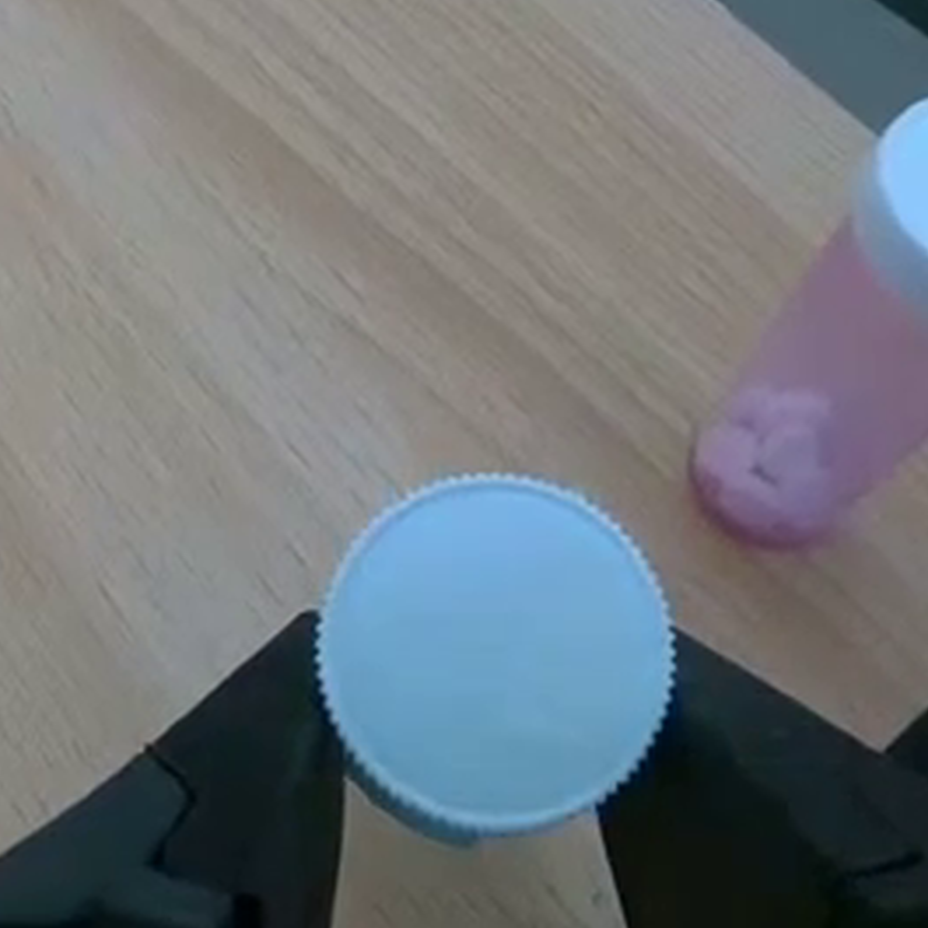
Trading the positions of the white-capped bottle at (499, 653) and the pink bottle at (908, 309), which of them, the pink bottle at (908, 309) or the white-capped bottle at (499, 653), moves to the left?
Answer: The pink bottle
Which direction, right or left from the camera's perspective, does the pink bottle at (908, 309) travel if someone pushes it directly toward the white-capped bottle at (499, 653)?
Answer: Left
